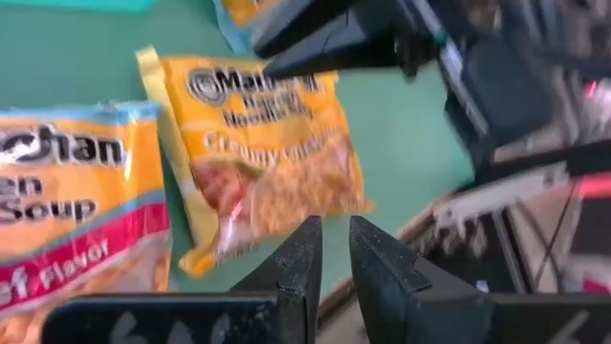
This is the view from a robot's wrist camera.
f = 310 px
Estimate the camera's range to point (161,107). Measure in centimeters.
15.5 cm

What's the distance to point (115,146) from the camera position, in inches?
5.2 in

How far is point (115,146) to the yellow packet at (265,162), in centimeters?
7.6 cm

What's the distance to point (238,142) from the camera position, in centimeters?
17.2 cm

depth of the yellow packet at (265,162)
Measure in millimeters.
180 mm

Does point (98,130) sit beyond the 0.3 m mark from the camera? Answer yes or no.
no

